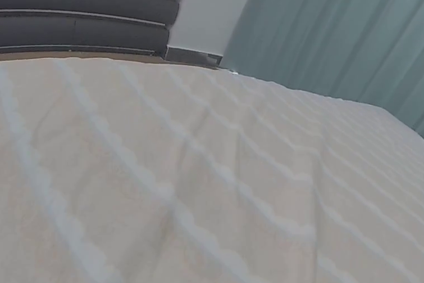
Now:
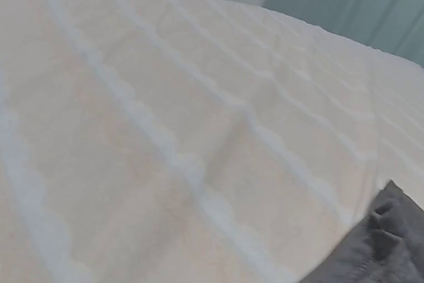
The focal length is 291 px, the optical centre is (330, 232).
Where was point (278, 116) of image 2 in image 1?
[164, 277]
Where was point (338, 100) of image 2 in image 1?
[268, 207]
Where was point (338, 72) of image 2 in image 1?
[279, 152]
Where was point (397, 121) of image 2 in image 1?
[351, 215]
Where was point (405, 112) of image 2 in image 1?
[363, 192]
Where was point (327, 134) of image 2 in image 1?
out of view
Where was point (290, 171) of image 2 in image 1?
out of view
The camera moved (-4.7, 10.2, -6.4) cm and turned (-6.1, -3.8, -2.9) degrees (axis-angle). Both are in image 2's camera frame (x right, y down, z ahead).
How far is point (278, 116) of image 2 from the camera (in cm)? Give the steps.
Same point in image 1: (164, 277)
Lens distortion: too large to triangulate
Depth by eye ~ 23.4 cm
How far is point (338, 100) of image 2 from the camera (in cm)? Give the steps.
Same point in image 1: (268, 207)
Lens distortion: too large to triangulate
Depth by eye ~ 32.5 cm
